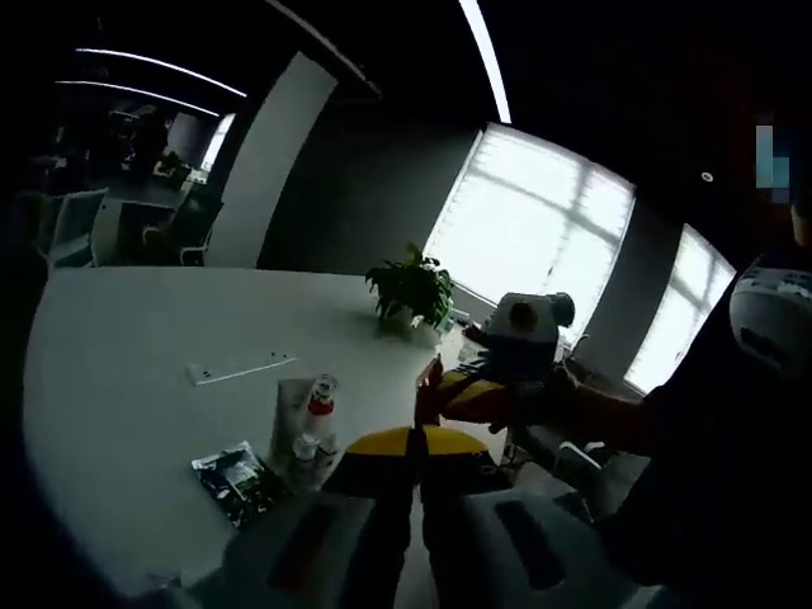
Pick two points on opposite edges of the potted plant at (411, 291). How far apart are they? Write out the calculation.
True size ≈ 35.2 cm
Edges: (391, 261), (436, 328)
Size in pixels = √((436 − 391)² + (328 − 261)²) = 81 px
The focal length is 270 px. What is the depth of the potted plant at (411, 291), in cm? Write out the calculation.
Distance = focal length × true size ÷ size in pixels = 270 × 35.2 ÷ 81 = 117.3 cm
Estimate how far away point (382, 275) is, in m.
1.123
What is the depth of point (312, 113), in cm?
227.6
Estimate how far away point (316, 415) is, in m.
0.350
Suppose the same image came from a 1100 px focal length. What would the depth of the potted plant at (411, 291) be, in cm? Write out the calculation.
Distance = focal length × true size ÷ size in pixels = 1100 × 35.2 ÷ 81 = 478.0 cm
